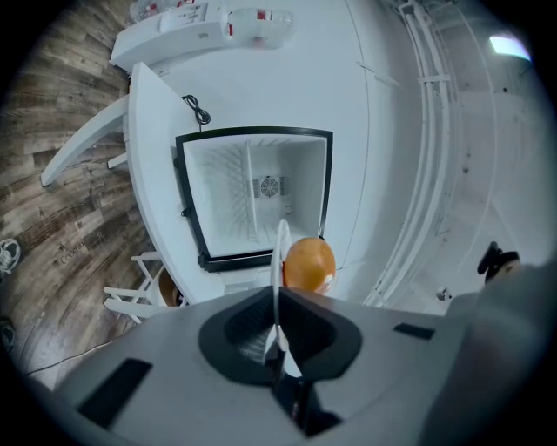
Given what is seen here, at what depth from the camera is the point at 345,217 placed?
1333 millimetres

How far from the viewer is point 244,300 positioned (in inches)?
3.14

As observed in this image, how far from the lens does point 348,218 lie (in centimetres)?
135.3

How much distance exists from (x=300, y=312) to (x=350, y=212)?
1.475 meters

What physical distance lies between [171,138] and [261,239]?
45.9 centimetres

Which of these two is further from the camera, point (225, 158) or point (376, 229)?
point (376, 229)

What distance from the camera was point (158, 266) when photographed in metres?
0.892

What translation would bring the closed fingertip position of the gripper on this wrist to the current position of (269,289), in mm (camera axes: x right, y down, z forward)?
(-15, 0, -10)

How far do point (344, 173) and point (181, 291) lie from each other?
135.7 centimetres

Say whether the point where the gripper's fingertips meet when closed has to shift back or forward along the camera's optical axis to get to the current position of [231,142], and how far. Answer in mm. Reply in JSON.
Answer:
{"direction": "forward", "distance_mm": 227}

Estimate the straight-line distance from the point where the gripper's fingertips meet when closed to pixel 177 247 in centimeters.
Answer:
33.9

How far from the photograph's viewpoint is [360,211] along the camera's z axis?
134.8cm

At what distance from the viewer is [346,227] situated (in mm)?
1410

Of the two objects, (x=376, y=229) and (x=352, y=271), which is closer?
(x=376, y=229)

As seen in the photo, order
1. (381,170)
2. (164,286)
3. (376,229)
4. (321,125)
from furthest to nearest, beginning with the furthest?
(376,229) → (381,170) → (321,125) → (164,286)

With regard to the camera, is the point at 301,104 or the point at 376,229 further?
the point at 376,229

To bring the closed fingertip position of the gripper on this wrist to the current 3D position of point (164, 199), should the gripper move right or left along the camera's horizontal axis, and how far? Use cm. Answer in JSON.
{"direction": "left", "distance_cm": 28.7}

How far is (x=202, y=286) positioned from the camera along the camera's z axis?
0.412 meters

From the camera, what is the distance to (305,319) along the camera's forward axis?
73 millimetres

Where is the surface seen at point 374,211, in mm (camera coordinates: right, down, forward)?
(1179, -153, 1401)

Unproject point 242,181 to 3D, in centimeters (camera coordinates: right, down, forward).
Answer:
(-15.9, -18.5, 54.9)

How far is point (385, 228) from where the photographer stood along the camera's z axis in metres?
1.578

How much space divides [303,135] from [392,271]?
213.8 centimetres

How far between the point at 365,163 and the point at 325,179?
3.474 feet

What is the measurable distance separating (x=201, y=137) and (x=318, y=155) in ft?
1.174

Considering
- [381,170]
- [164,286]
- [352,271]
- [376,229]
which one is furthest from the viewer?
[352,271]

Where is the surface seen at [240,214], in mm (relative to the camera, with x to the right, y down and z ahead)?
(-181, -43, 611)
